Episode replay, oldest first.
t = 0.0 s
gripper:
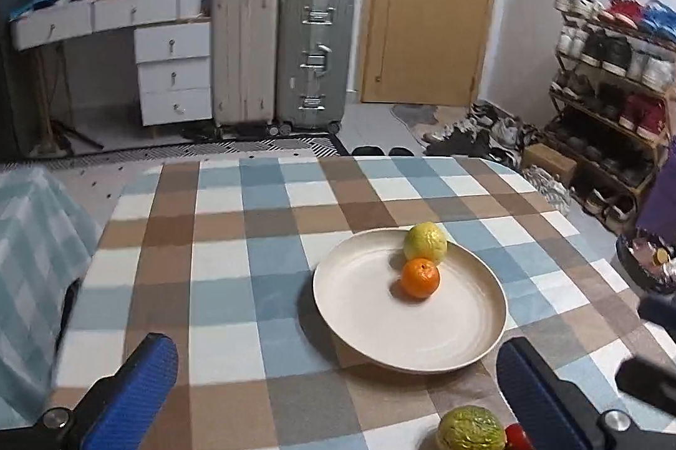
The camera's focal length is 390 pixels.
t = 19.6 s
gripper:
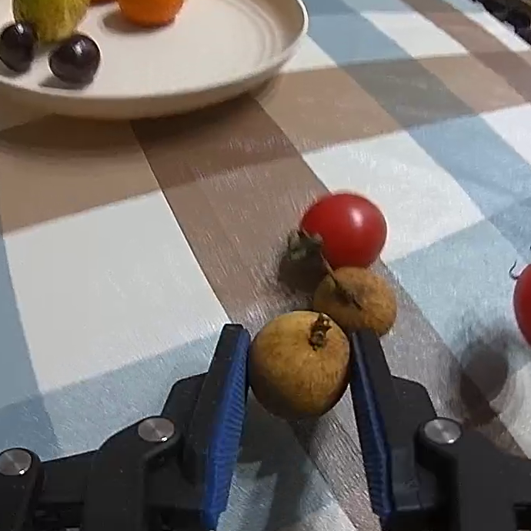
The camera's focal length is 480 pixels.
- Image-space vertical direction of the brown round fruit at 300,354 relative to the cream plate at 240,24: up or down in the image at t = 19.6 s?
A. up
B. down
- B. down
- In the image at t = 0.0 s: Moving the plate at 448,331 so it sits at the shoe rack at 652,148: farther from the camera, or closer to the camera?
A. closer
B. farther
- B. farther
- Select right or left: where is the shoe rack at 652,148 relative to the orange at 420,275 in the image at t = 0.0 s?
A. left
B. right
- B. right
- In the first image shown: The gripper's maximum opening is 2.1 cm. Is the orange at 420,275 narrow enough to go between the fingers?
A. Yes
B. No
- B. No
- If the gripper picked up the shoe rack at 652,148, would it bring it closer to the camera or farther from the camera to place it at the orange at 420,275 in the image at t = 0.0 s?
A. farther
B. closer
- B. closer
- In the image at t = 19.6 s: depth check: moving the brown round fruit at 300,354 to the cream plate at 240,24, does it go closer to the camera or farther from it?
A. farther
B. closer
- A. farther
